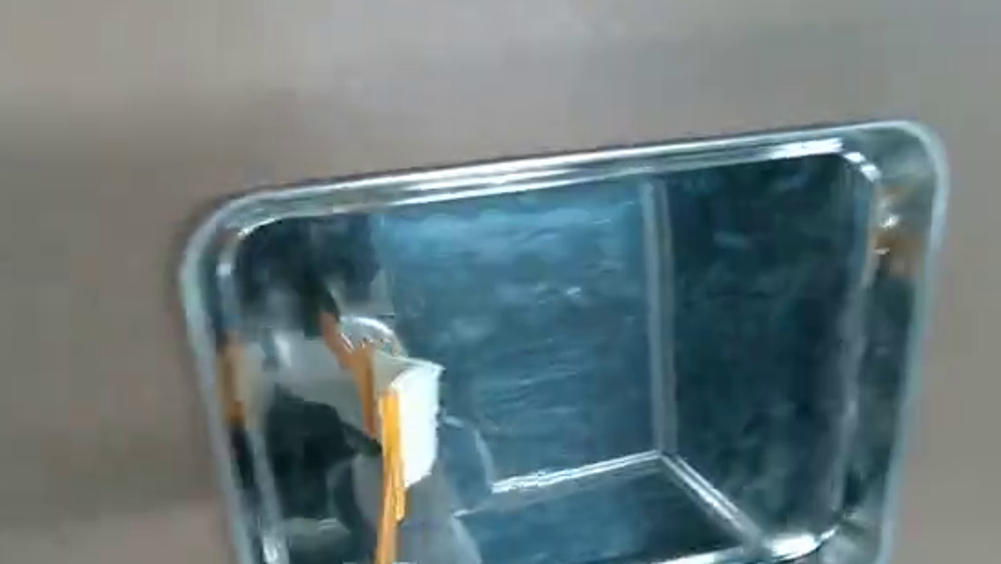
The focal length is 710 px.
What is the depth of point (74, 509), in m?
0.25
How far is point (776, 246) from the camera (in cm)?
27.0
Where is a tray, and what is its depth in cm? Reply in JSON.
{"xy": [670, 332], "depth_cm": 27.4}
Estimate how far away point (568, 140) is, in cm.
24.4
